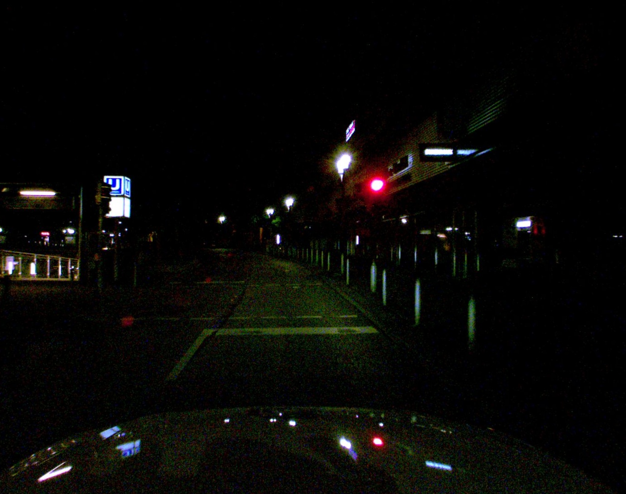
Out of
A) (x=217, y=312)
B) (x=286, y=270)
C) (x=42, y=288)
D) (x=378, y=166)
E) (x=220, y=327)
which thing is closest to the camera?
(x=220, y=327)

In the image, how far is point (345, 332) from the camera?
720 cm

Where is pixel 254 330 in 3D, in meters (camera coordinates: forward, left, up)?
(7.37, 0.97, -1.38)

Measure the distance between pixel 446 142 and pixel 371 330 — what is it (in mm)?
6189

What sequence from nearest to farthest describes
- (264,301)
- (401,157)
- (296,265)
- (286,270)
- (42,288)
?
1. (264,301)
2. (42,288)
3. (401,157)
4. (286,270)
5. (296,265)

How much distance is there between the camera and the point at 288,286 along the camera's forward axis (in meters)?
14.3

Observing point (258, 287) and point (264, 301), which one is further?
point (258, 287)

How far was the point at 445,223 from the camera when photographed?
16.8m

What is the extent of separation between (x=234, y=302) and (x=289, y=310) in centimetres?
196

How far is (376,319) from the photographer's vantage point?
8251mm

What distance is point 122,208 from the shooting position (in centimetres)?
1541

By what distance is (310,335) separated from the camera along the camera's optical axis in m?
7.03

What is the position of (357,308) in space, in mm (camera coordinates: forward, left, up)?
(9635, -952, -1312)

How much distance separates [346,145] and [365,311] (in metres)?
21.4

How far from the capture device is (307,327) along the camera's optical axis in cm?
764

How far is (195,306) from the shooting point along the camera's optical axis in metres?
10.1

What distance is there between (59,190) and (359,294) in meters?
11.3

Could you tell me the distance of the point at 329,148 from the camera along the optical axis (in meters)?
39.7

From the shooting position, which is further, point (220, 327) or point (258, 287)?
point (258, 287)

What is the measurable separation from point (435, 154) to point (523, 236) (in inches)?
113

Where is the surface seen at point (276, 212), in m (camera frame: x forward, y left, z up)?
(58.66, 4.85, 4.49)

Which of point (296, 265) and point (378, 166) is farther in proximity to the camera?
point (296, 265)

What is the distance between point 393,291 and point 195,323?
5843 mm
